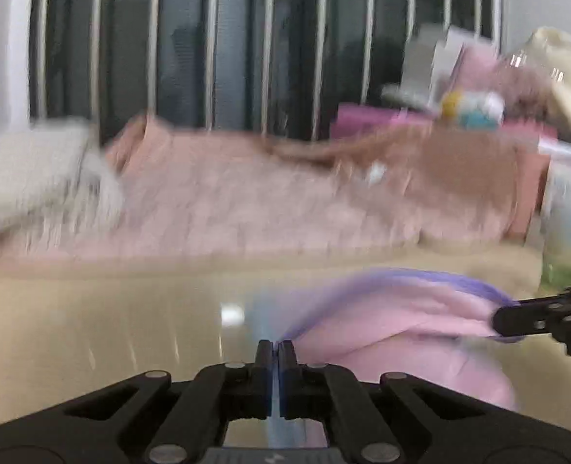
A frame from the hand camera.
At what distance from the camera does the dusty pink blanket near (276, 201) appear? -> 52.5 centimeters
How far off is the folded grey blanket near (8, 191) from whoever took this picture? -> 35.0 centimeters
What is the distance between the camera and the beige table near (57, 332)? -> 23.4 centimeters
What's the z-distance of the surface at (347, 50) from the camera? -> 85.8 centimeters
